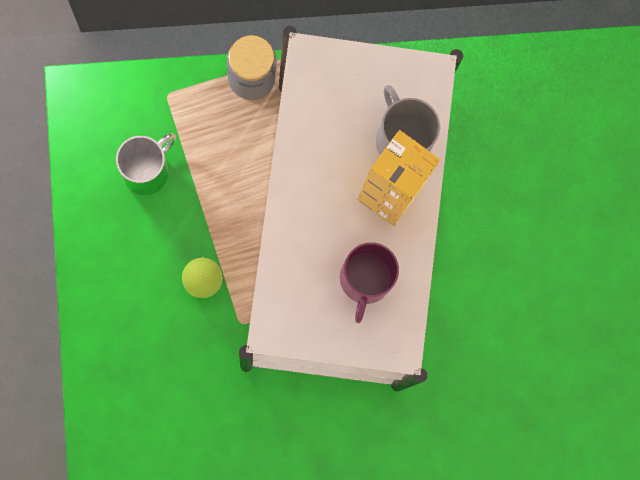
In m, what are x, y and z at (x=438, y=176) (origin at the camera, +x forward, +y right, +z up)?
(1.963, 0.186, 0.099)

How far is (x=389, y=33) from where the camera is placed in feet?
10.065

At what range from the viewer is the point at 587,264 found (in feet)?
7.438

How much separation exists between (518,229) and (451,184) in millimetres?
146

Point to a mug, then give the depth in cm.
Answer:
[407, 121], 197.1 cm

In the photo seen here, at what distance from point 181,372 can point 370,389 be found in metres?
0.333

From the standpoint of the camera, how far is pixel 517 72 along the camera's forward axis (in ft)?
7.611

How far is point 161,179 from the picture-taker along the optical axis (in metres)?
2.192

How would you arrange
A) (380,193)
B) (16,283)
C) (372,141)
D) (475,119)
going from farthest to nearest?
(16,283), (475,119), (372,141), (380,193)

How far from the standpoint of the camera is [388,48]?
1.993 meters

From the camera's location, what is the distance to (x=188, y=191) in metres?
2.249

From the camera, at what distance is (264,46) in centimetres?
216.6

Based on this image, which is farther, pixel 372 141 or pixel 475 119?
pixel 475 119

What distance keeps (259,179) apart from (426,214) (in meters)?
0.416

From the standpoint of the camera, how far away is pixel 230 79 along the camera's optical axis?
2.220 m

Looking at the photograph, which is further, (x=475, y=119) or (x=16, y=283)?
(x=16, y=283)

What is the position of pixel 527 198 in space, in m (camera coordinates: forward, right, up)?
(2.281, 0.378, 0.076)

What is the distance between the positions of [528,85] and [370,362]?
69.6 cm
